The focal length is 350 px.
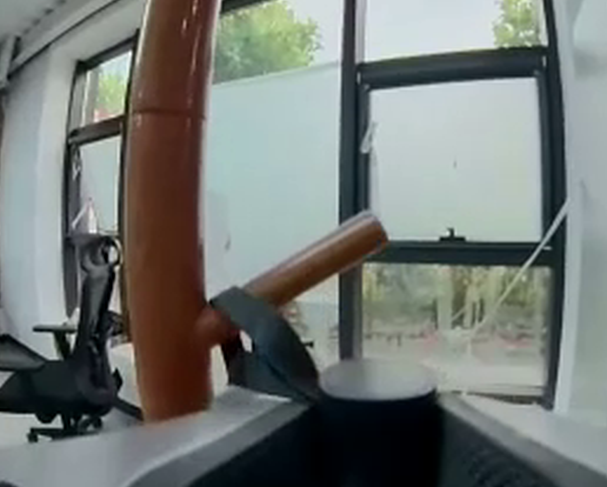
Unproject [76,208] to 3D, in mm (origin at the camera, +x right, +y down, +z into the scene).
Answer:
(-1966, -273, 2929)

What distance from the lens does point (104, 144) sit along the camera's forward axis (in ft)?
8.72

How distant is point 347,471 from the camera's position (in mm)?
93

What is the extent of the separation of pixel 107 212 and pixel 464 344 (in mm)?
2643

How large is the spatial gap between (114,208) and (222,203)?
1674 millimetres

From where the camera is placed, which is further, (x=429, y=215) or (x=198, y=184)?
(x=429, y=215)

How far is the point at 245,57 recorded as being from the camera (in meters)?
1.95

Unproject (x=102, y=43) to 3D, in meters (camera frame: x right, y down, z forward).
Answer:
(-1.704, -1.564, 2.565)

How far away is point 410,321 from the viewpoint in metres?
1.60

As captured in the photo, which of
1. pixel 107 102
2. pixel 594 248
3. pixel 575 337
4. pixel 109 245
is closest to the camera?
pixel 594 248

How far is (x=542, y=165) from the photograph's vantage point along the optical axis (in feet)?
3.93

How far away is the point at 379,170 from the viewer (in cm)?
157.8

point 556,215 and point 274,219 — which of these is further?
point 274,219

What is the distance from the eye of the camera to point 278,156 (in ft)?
6.01

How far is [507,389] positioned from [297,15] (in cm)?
220.2

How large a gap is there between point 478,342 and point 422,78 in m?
1.24

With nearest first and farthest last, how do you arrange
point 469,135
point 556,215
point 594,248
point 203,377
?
point 203,377 → point 594,248 → point 556,215 → point 469,135

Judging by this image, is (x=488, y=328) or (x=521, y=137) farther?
(x=488, y=328)

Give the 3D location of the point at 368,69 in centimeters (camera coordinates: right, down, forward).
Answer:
(27.8, -81.3, 152.1)

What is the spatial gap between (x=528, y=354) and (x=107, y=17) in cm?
330.7

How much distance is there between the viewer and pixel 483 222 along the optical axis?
1366 mm

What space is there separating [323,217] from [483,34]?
1.16 metres

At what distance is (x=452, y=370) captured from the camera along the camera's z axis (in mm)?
1529
